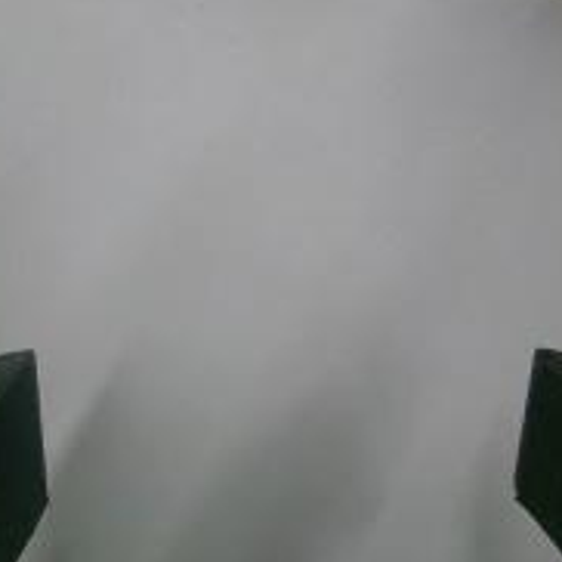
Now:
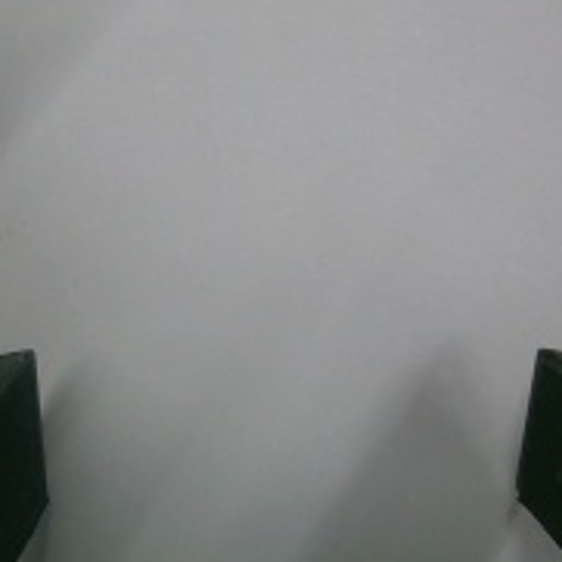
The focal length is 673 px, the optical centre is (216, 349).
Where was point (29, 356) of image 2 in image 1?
on the gripper
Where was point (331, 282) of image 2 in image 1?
out of view
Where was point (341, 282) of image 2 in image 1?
out of view
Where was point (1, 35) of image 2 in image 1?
out of view
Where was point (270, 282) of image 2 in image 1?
out of view
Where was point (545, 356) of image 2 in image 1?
on the gripper
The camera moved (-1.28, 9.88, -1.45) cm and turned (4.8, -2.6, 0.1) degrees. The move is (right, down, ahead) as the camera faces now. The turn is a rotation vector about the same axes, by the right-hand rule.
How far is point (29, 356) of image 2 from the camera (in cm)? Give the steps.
In image 1: it moves with the camera, so can't triangulate
Depth ≈ 8.7 cm
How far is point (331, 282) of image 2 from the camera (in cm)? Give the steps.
In image 1: out of view, so can't triangulate
Depth ≈ 11.9 cm
